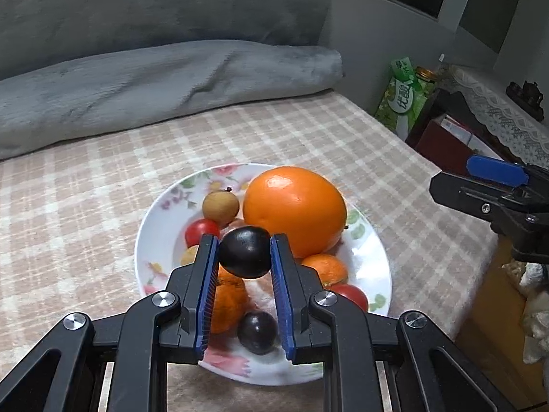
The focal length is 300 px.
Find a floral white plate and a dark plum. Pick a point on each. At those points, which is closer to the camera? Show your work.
Floral white plate: pixel (159, 232), depth ≈ 19.4 cm
Dark plum: pixel (244, 252), depth ≈ 11.6 cm
Depths: 11.6 < 19.4
Answer: dark plum
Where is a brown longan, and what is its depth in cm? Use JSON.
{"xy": [220, 208], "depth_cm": 20.9}
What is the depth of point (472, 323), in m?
0.187
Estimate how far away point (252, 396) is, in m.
0.140
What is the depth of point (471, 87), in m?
0.866
